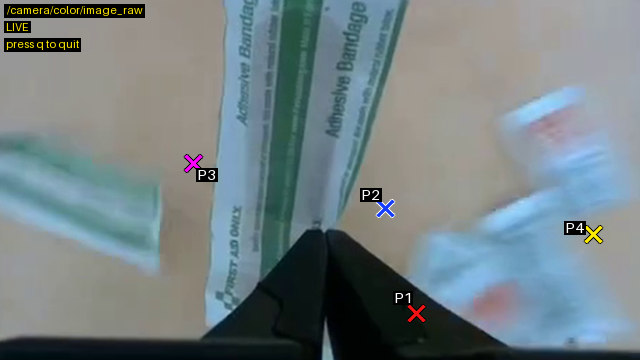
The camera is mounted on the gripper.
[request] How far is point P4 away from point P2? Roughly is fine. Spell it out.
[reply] eighty-six millimetres
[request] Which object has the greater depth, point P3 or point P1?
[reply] point P3
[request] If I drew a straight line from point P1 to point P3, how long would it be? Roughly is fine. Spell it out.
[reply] one hundred twenty millimetres
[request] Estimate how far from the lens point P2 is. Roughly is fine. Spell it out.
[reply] one hundred seventy-nine millimetres
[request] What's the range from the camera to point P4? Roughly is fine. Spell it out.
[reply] one hundred ninety-three millimetres
